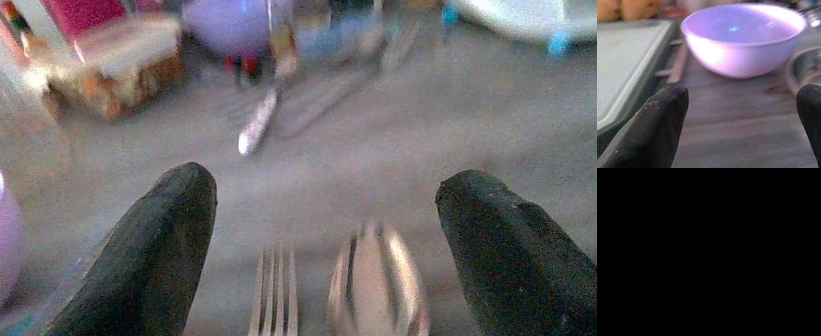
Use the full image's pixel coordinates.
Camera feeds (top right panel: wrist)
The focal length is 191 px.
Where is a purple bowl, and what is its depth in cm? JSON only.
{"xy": [743, 38], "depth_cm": 26.3}
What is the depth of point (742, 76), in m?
0.20
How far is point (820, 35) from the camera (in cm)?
32.9
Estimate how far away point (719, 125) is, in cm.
17.1
